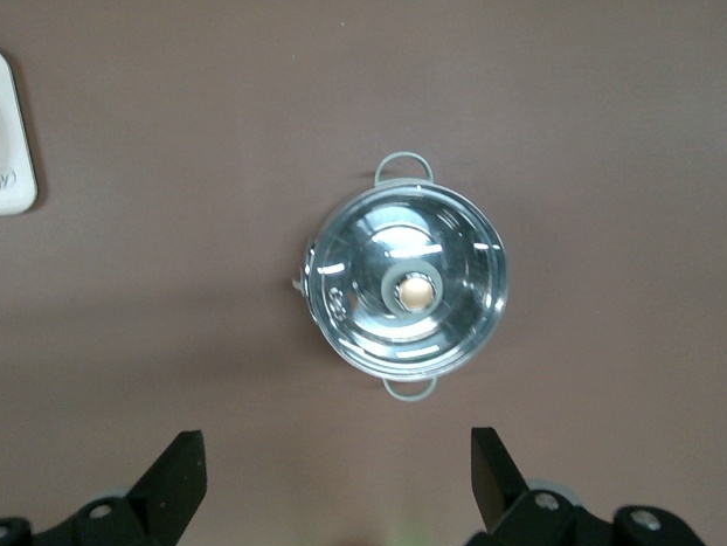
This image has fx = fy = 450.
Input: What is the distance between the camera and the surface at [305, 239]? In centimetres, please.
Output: From the lens, the surface at [305, 239] is about 65.6 cm away.
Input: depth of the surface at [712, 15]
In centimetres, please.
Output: The surface at [712, 15] is at a depth of 62.3 cm.
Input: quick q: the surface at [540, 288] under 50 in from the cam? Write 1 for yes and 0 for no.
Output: 1
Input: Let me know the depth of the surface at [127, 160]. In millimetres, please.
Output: The surface at [127, 160] is at a depth of 630 mm.
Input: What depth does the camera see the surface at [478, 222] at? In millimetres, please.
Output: Measured from the camera, the surface at [478, 222] is 542 mm away.
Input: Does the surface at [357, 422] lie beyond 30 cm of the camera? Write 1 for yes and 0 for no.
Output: 1
